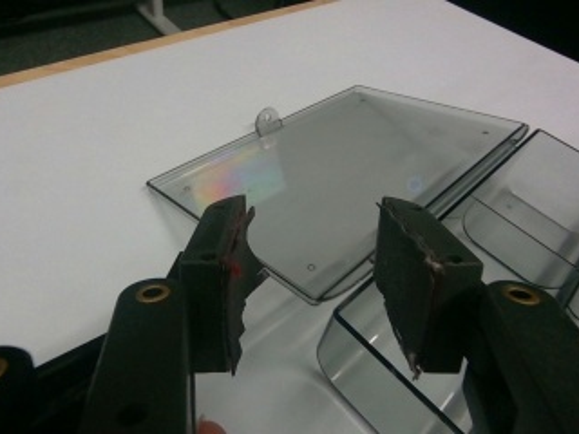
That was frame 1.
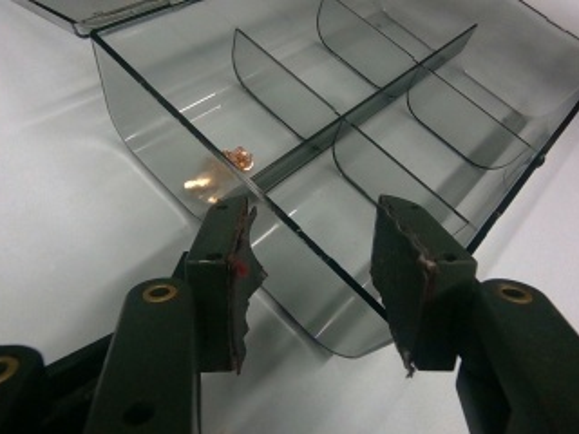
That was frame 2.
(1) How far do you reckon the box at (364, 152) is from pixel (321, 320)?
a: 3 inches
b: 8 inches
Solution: a
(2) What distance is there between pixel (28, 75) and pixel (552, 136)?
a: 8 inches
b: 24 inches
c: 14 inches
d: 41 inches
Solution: a
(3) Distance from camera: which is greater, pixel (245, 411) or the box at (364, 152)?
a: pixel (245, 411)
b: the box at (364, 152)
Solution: b
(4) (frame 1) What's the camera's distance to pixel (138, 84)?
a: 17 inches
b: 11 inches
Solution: b
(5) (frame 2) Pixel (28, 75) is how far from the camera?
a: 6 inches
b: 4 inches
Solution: a
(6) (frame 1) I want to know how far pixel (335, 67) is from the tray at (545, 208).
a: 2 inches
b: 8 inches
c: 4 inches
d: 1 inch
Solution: b
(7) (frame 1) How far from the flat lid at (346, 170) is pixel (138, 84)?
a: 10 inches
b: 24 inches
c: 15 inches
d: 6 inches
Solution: d
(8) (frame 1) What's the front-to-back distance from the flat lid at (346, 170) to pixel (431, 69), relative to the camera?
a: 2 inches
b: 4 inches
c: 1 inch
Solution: b
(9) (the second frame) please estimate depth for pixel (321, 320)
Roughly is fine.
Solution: 5 inches.
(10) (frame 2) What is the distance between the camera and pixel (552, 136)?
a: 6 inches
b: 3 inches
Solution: a
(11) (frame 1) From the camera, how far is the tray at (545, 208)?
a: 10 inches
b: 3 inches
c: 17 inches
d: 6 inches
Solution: a
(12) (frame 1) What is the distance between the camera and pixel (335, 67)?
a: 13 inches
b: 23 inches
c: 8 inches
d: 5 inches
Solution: a
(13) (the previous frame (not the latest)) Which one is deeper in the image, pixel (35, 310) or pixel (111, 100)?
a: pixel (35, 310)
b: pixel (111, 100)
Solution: b
